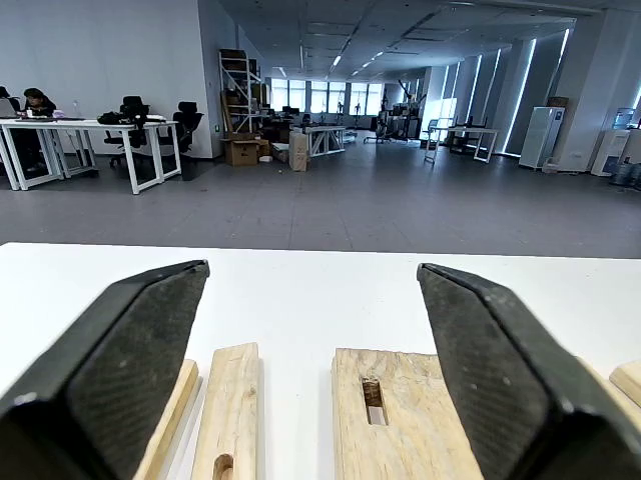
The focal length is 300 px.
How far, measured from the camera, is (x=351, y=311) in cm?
34.0

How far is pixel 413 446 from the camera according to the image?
18.0cm

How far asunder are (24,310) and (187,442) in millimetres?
257

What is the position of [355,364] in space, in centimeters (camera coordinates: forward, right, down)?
(23.6, 2.7, 8.5)

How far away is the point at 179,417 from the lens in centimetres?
20.7

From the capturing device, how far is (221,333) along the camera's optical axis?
11.72 inches

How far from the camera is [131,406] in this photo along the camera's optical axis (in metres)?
0.060

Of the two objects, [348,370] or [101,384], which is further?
[348,370]

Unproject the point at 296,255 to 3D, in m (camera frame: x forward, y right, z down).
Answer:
(0.458, -0.035, 0.000)

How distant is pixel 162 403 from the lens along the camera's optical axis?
72mm

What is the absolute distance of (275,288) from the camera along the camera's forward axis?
37.6 cm

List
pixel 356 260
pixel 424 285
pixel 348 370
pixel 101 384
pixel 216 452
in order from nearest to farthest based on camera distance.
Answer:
pixel 101 384, pixel 424 285, pixel 216 452, pixel 348 370, pixel 356 260

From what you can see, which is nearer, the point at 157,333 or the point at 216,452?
the point at 157,333

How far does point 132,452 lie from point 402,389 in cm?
19.2

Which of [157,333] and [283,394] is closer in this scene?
[157,333]

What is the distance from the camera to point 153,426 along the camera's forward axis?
0.223 feet

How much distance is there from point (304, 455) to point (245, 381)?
0.063m

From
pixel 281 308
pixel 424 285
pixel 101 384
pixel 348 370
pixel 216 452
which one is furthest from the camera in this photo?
pixel 281 308

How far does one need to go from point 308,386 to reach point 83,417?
21.5 centimetres

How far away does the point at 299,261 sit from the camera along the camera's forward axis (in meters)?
0.442

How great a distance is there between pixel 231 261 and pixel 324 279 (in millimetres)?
138

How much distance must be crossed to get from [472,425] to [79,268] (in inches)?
18.85

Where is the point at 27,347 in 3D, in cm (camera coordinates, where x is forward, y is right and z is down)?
(27.0, -26.2, 8.3)
